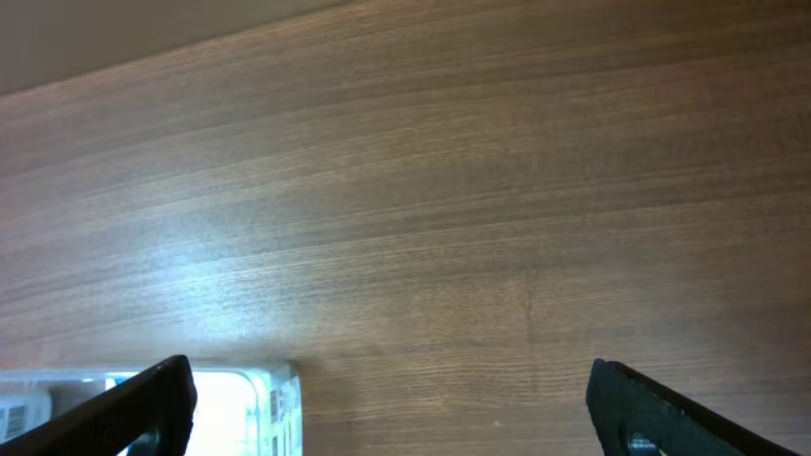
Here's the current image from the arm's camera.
Question: What's the remaining forward stroke to the container at (241, 405)?
Answer: Close to 15.7 centimetres.

Question: Do I correct left or right to get aligned with the container at (241, 405)?
Answer: Looks like left.

Question: Up or down, going by the wrist camera, to point the end effector at the container at (241, 405)?
Answer: Move the hand down.

